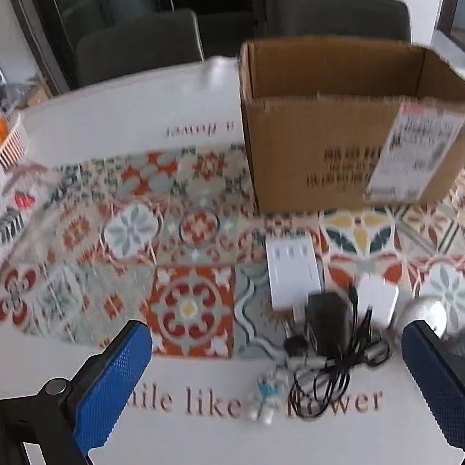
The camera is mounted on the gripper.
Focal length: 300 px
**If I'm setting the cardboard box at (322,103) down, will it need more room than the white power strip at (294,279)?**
yes

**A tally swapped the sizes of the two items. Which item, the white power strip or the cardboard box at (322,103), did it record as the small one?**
the cardboard box

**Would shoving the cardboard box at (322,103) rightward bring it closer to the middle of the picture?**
no

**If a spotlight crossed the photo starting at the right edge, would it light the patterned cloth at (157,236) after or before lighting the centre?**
after

